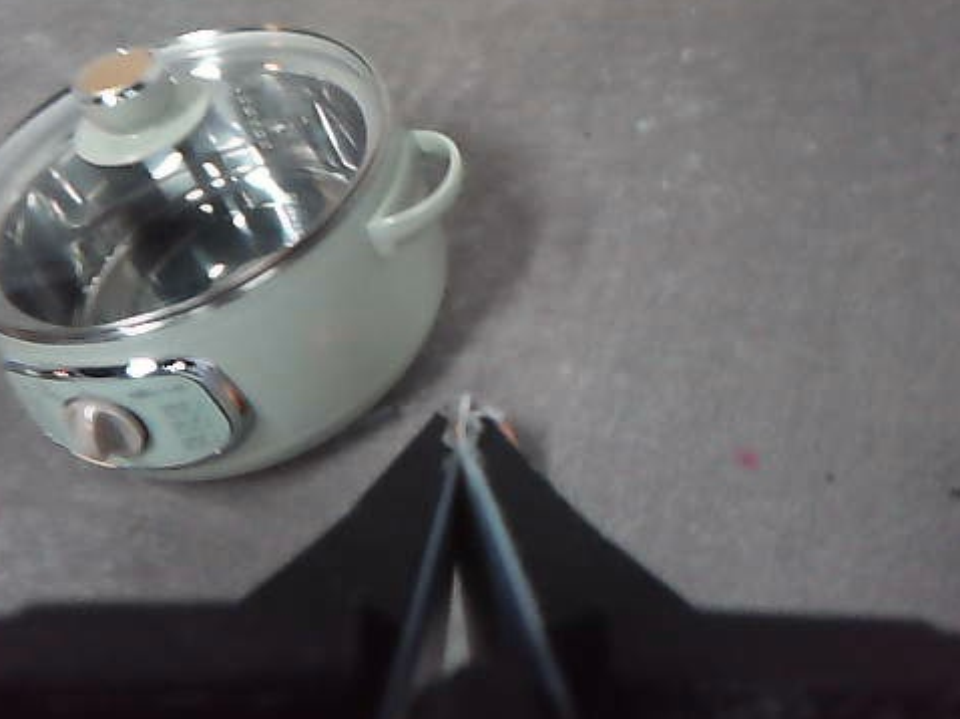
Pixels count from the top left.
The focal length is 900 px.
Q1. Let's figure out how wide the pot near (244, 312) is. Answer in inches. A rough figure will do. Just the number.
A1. 9

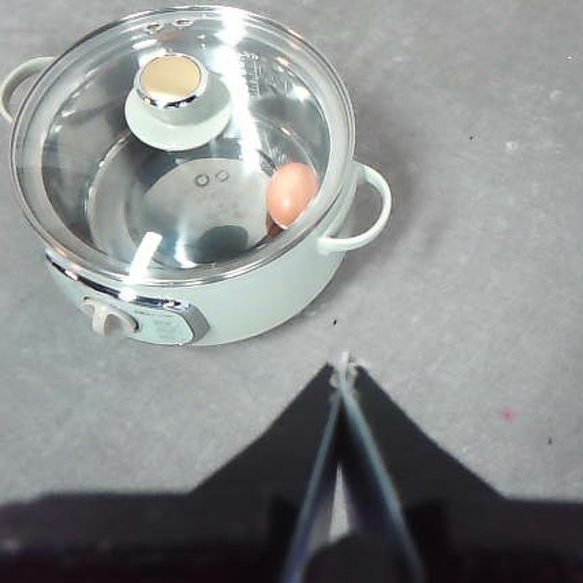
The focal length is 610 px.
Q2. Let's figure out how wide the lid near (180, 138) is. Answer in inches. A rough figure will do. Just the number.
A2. 9

